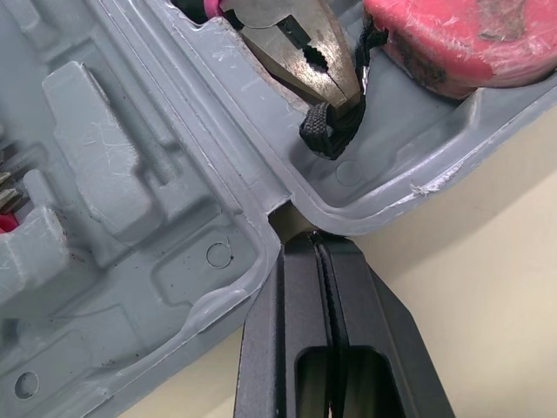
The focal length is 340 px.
- distance from camera to pixel column 157, row 77? Round it.
- Somewhere near 4 inches.
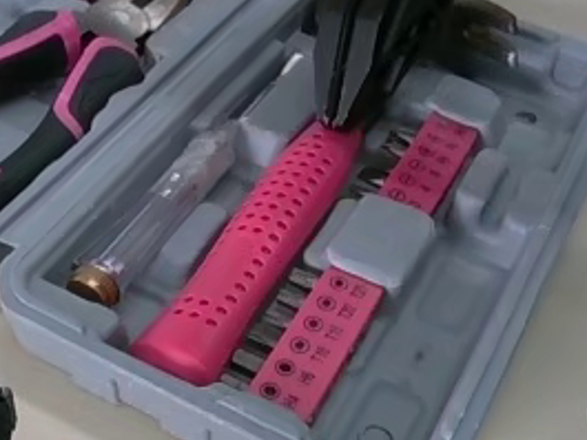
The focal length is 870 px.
- distance from camera to pixel column 537, row 288? Round it.
- Somewhere near 9 inches.
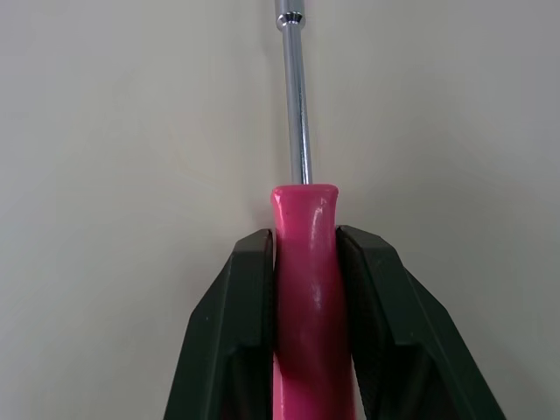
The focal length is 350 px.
- distance from camera to pixel column 227, row 94? Round it.
- Somewhere near 4 inches.
